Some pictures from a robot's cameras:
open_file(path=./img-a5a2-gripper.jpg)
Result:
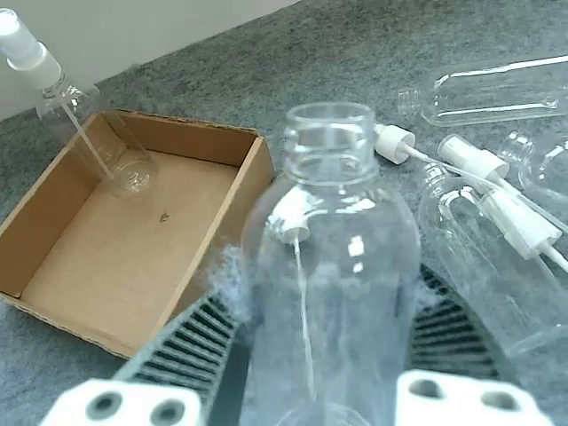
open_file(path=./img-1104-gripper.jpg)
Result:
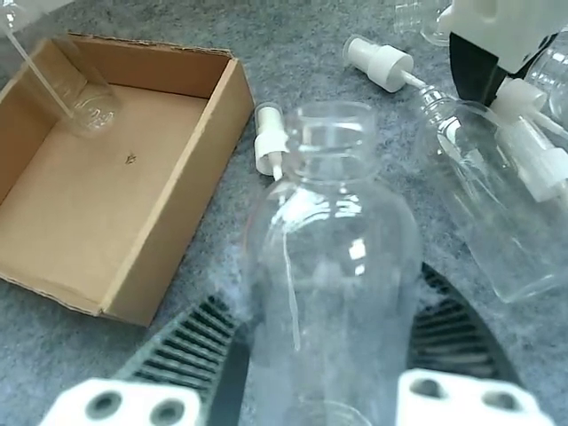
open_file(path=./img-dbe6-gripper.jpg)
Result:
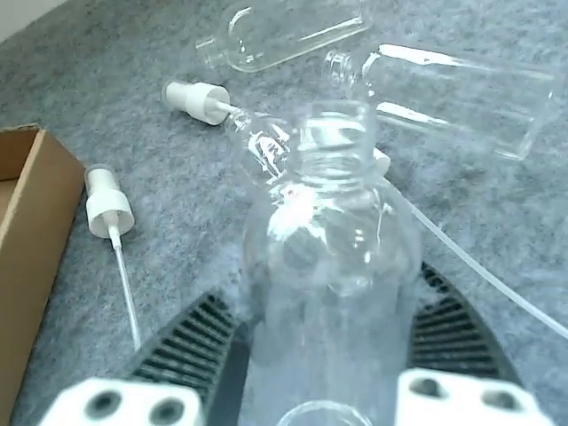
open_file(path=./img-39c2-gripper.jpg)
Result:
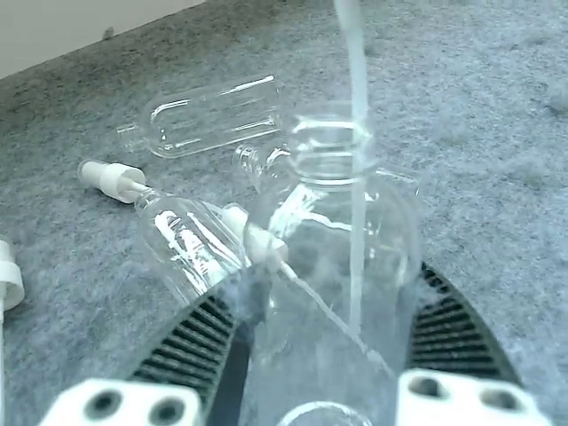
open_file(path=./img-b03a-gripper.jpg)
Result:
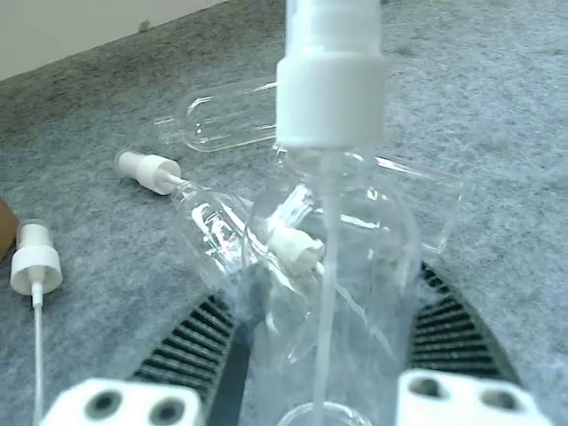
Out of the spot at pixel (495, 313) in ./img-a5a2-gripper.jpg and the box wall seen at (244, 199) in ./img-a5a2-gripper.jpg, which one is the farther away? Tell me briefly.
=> The box wall seen at (244, 199) in ./img-a5a2-gripper.jpg, I'd say.
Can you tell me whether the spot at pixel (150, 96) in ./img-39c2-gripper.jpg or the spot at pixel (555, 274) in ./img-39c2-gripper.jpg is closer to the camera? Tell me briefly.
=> The spot at pixel (555, 274) in ./img-39c2-gripper.jpg, by the look of it.
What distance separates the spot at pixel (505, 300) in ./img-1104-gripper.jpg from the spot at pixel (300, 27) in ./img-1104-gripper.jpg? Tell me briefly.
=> Straight line: 0.221 m.
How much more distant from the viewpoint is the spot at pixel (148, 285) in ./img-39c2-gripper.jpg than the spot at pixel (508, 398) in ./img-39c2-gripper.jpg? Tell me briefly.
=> I'd say 0.143 m.
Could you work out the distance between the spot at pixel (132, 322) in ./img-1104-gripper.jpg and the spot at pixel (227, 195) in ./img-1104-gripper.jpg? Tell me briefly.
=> roughly 0.087 m
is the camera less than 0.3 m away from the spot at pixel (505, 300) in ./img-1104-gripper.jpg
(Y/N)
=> Y.
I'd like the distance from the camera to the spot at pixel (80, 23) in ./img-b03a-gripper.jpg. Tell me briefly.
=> About 0.384 m.
